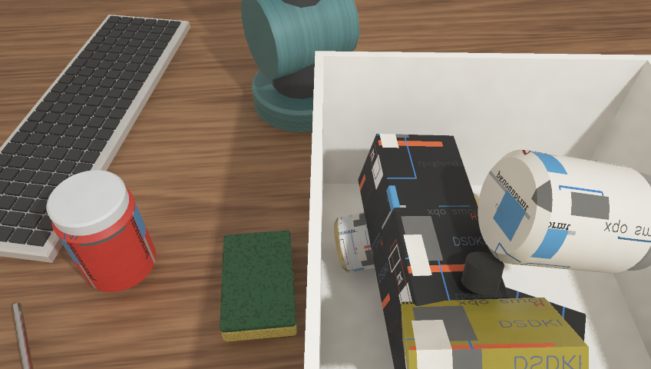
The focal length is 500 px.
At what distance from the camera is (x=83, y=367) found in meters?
0.428

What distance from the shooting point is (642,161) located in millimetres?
447

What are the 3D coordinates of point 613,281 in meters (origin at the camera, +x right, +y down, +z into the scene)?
(0.278, 0.094, 0.485)

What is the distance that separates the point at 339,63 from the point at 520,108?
0.182 metres

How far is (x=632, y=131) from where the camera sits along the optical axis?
0.462m

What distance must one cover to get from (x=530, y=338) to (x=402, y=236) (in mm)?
115

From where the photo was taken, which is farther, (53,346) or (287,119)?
(287,119)

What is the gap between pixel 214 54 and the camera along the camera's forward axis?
738 mm

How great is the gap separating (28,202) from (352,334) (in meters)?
0.362

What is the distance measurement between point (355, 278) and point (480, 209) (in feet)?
0.536

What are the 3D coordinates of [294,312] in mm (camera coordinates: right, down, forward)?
(-27, 111, 437)

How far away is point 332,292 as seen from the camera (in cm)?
47.4

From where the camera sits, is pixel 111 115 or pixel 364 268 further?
pixel 111 115

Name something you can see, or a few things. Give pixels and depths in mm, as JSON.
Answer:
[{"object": "box", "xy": [490, 336], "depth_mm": 289}, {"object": "cap", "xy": [482, 273], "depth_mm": 333}, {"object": "keyboard", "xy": [80, 124], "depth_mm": 607}, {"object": "jar", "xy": [566, 213], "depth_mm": 303}]

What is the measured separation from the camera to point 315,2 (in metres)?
0.538

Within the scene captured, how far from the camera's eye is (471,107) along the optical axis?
1.586 feet

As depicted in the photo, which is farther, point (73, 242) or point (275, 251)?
point (275, 251)

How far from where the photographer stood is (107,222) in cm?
40.9
